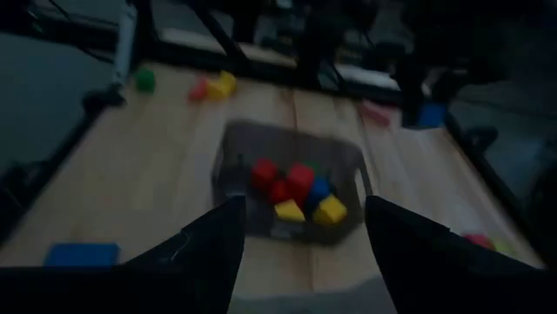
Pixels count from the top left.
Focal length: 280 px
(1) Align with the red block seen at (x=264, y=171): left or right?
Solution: left
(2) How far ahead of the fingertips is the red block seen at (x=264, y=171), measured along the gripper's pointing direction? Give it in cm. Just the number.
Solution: 26.6
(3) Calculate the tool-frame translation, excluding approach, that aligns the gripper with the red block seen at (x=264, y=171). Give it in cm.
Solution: left by 3.5, down by 10.0
